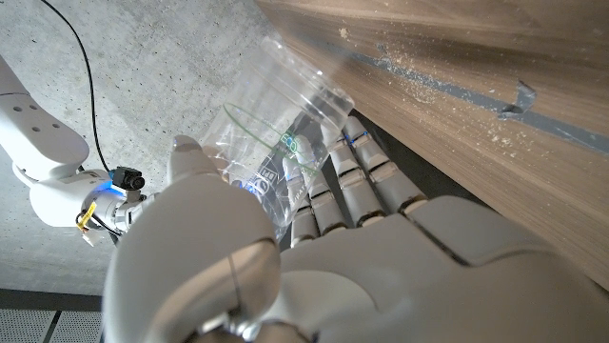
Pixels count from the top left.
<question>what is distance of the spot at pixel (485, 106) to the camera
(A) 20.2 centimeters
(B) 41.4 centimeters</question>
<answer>(A) 20.2 centimeters</answer>
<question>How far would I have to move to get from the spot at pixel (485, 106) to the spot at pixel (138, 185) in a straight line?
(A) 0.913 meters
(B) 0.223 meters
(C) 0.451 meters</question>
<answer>(C) 0.451 meters</answer>
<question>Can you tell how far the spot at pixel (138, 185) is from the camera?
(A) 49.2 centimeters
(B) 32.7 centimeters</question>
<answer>(B) 32.7 centimeters</answer>
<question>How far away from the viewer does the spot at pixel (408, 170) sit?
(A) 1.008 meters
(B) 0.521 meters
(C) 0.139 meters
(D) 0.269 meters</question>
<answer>(B) 0.521 meters</answer>
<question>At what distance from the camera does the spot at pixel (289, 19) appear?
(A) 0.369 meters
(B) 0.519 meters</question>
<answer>(B) 0.519 meters</answer>
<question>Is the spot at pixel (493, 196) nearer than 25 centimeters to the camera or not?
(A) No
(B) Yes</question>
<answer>(A) No</answer>
